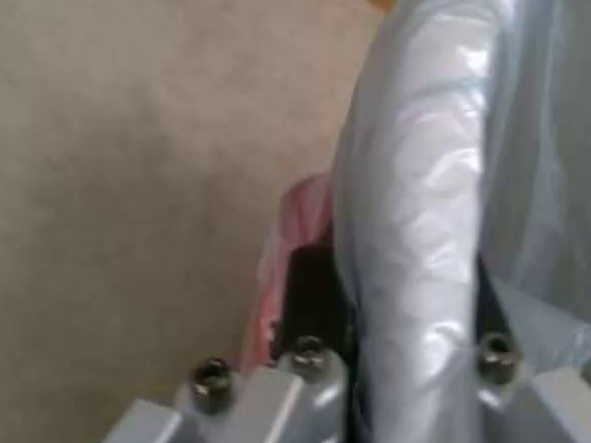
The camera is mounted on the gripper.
depth margin the spot at (73,39) over the spot at (53,421): 71 mm
Distance (the spot at (53,421), the spot at (114,253)): 80 mm
direct distance the spot at (56,256)–the spot at (28,110): 75 mm
depth reading for the spot at (41,278): 297 mm
the spot at (338,47) depth: 445 mm
